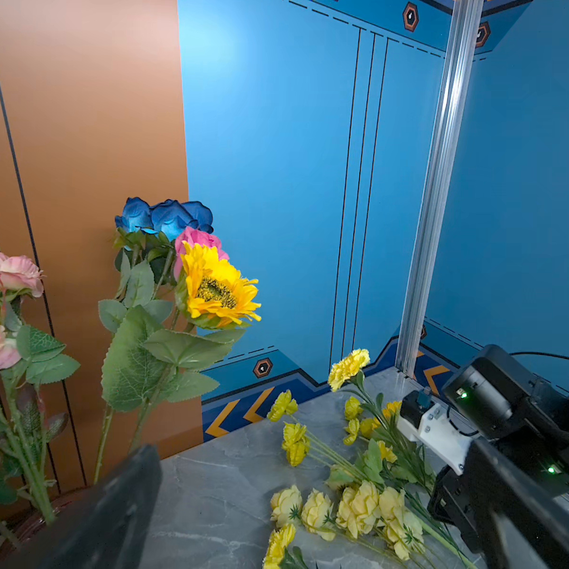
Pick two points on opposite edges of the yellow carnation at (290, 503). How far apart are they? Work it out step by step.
True size ≈ 5.0 cm
Edges: (272, 514), (301, 497)
Apparent size = √((301 − 272)² + (514 − 497)²) = 34 px
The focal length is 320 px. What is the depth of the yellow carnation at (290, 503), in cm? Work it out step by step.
Depth = focal length × true size ÷ apparent size = 320 × 5.0 ÷ 34 = 47.1 cm
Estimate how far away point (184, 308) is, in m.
0.252
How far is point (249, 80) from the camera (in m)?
0.505
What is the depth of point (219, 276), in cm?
28.9
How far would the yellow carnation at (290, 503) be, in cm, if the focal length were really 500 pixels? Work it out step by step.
Depth = focal length × true size ÷ apparent size = 500 × 5.0 ÷ 34 = 73.5 cm
